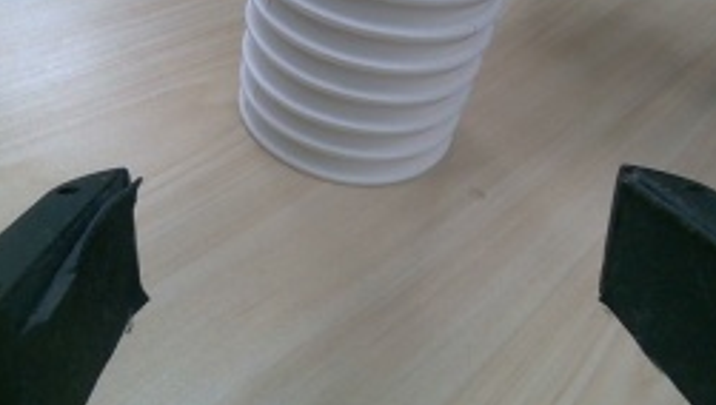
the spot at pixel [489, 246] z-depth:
0.22 metres
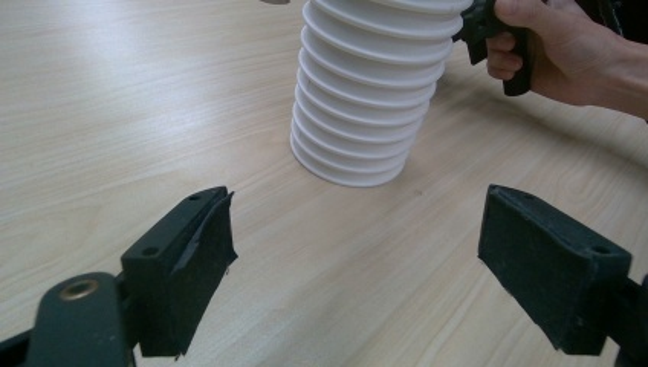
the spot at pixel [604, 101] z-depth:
0.28 metres
